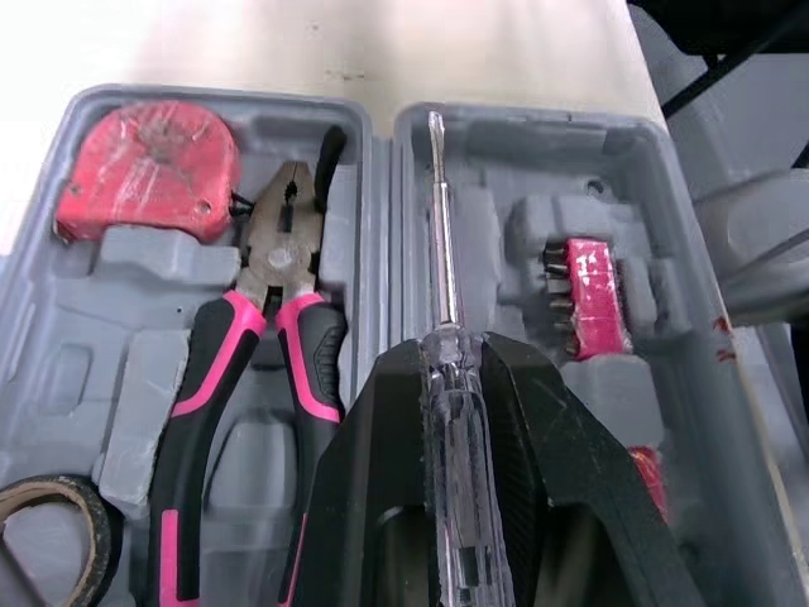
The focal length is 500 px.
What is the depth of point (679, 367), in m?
0.180
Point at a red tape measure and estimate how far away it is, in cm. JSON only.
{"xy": [145, 171], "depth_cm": 17.9}
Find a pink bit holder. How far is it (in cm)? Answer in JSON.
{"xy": [594, 297], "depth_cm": 17.4}
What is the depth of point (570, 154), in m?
0.212
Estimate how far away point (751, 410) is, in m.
0.162
